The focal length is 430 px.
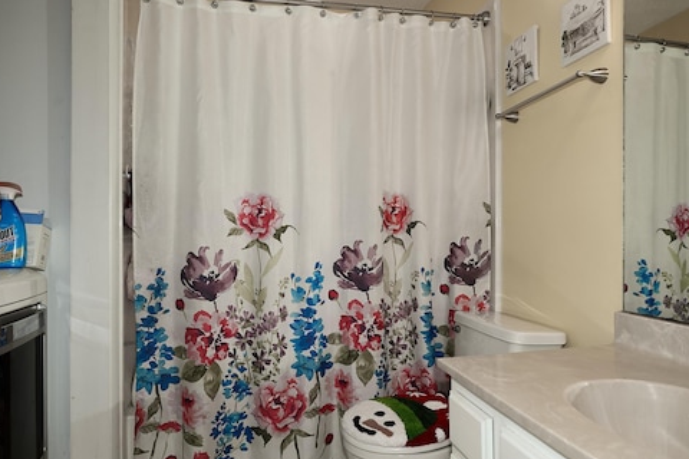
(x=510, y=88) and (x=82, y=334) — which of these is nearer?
(x=82, y=334)

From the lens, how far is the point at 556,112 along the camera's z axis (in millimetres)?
1552

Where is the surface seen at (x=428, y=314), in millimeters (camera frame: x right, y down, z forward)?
(370, 377, 1907)

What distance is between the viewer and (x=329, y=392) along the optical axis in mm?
1839

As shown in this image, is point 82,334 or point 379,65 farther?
point 379,65

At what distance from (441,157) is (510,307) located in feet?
2.33

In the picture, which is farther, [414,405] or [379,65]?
[379,65]

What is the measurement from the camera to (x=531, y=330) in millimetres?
1496

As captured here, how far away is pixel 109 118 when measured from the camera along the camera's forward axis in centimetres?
157

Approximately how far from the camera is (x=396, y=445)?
1.38 meters

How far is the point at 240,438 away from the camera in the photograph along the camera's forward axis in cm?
178

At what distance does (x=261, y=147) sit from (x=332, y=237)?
18.6 inches

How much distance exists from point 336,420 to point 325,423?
0.17 ft

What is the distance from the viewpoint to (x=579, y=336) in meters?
1.42

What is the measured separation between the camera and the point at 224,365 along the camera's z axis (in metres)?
1.75

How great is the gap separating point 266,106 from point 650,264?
4.71 ft

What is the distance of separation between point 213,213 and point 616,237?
1408mm

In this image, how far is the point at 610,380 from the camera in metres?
0.93

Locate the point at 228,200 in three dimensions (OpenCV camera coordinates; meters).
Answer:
(-0.47, -0.12, 1.75)

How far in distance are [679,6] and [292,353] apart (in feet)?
5.48

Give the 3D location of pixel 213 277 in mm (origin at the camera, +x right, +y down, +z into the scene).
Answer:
(-523, 192, 1729)
